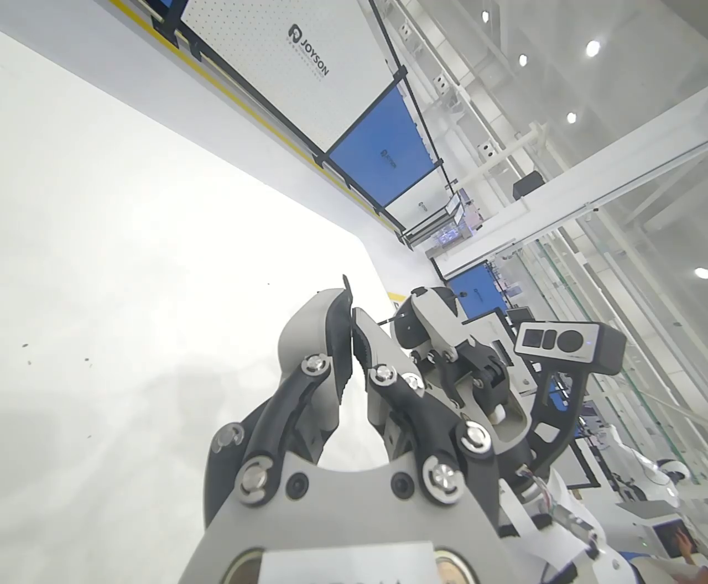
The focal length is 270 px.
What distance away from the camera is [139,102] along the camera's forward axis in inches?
44.20

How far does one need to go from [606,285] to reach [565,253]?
28.03 inches

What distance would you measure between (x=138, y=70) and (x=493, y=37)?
489.7 centimetres

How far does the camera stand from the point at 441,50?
12.903ft

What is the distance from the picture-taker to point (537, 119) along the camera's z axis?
360.8 cm

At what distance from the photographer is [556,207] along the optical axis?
279.4cm

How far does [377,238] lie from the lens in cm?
276.9

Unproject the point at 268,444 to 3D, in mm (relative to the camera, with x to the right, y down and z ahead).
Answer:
(-22, 37, 68)

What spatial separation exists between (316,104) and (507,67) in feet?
12.145

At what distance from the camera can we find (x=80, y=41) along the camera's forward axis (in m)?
1.005

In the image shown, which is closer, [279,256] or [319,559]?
[319,559]

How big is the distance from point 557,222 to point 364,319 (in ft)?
12.143

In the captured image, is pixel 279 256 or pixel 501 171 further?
pixel 501 171

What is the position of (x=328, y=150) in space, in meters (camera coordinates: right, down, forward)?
(-0.201, -1.496, 2.347)

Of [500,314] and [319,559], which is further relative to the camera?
[500,314]

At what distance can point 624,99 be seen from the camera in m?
2.495

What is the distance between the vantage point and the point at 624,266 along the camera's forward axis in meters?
3.369

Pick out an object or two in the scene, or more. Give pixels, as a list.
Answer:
- thin black strand (388, 319)
